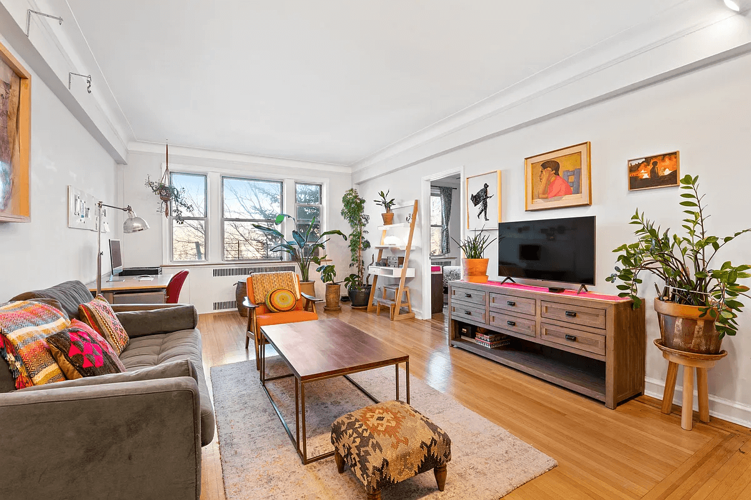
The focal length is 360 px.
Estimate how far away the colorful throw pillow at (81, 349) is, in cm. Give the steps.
Edges: (72, 318), (109, 373)
Actual size ≈ 28.0 cm
Size in pixels = √((109 - 72)² + (373 - 318)²) = 66 px
Depth = focal length × actual size / size in pixels = 360 × 28.0 / 66 = 152.7 cm
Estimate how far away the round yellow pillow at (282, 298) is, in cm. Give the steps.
Edges: (265, 300), (296, 300)
Actual size ≈ 32.2 cm
Size in pixels = 296 - 265 = 31 px
Depth = focal length × actual size / size in pixels = 360 × 32.2 / 31 = 373.9 cm
